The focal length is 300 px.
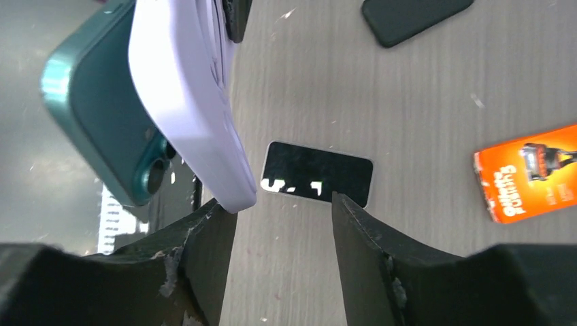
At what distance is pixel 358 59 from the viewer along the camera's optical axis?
41.3 centimetres

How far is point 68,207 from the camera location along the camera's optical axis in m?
0.403

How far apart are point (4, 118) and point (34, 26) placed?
137mm

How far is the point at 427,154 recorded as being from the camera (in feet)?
1.328

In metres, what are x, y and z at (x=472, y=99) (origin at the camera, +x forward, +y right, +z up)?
(0.408, 0.255, 0.091)

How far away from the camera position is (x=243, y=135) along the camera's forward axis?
16.11 inches

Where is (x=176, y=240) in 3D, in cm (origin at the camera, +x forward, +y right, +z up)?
(8.3, -3.2, -2.2)

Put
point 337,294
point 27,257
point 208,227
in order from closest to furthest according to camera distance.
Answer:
point 27,257, point 208,227, point 337,294

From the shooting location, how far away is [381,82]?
0.411 meters

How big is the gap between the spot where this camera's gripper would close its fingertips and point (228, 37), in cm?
9.7

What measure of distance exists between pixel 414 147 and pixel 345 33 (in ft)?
0.617

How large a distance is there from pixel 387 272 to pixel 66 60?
3.65 inches

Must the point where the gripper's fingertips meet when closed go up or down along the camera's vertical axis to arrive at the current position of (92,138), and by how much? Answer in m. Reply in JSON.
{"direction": "up", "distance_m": 0.024}

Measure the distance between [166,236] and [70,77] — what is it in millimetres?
49

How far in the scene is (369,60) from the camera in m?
0.413

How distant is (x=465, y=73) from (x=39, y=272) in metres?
0.486

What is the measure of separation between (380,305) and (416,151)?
14.58 inches

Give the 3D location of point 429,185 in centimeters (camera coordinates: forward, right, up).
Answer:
(40.3, 19.2, -3.0)

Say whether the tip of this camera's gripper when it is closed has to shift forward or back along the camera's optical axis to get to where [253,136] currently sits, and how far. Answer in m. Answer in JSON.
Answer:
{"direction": "forward", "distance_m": 0.259}

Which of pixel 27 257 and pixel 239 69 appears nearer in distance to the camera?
pixel 27 257

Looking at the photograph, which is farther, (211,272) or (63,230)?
(63,230)

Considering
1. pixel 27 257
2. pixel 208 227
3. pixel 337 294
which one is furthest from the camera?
pixel 337 294

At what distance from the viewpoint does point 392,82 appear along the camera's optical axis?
0.411 m

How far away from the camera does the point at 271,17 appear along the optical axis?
418 millimetres

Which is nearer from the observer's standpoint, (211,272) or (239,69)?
(211,272)

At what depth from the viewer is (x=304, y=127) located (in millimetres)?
409

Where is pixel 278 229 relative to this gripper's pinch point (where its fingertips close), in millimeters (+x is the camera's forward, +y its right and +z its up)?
(252, -13, -72)
